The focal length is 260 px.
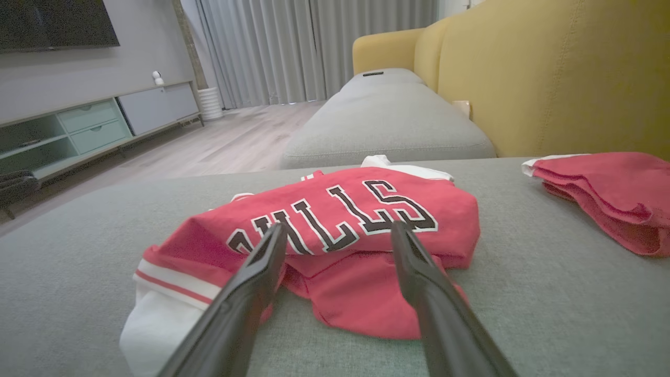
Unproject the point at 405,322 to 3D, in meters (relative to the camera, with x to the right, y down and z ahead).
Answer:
(0.046, 0.073, 0.166)

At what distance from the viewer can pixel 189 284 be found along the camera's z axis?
0.180 m

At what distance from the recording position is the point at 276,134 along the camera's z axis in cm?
226.4

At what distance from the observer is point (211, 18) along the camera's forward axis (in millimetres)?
3381

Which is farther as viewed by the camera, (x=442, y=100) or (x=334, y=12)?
(x=334, y=12)

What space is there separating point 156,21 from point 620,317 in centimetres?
394.9

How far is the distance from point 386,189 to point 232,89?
14.242ft

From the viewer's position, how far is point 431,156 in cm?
60.3

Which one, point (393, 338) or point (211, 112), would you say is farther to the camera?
point (211, 112)

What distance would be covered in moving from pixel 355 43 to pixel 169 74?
213.6 centimetres

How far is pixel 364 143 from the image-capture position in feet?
2.100

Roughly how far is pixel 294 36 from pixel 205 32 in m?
1.276

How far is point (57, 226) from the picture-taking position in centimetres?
38.2

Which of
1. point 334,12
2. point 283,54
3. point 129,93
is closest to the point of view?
point 129,93

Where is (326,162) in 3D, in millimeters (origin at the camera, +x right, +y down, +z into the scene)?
(-23, -118, 642)

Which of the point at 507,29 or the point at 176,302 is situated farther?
the point at 507,29

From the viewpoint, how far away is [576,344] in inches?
6.10

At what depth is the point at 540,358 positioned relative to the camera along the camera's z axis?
15.2cm

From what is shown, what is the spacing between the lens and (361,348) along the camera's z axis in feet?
0.557

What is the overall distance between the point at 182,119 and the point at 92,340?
2999mm

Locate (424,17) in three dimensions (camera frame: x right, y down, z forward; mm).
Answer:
(1073, -2314, 3035)

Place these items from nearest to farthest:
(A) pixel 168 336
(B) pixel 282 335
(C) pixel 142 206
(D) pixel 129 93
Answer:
(A) pixel 168 336
(B) pixel 282 335
(C) pixel 142 206
(D) pixel 129 93

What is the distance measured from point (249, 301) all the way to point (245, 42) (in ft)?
14.074
